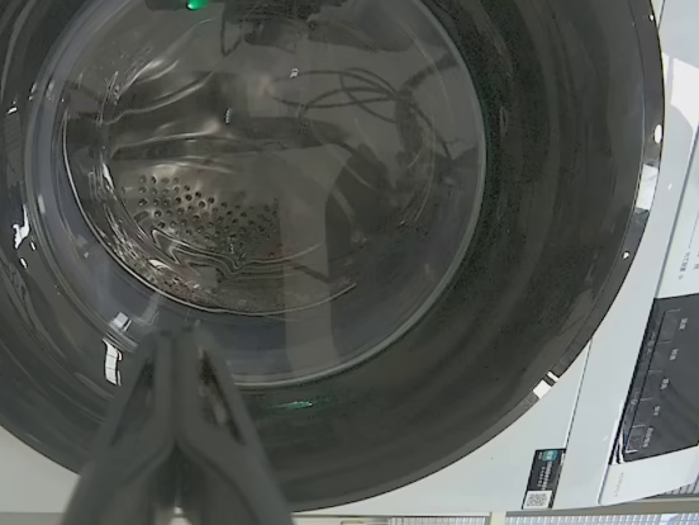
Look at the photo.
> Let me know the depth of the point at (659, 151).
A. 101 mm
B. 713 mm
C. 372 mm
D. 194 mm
C
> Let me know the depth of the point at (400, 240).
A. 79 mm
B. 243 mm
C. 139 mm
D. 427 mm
D
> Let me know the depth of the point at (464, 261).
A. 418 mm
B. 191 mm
A
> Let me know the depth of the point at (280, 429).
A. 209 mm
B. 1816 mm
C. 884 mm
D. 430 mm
D
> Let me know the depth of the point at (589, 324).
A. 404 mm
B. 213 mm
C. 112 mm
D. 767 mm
A
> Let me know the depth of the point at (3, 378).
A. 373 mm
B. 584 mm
A
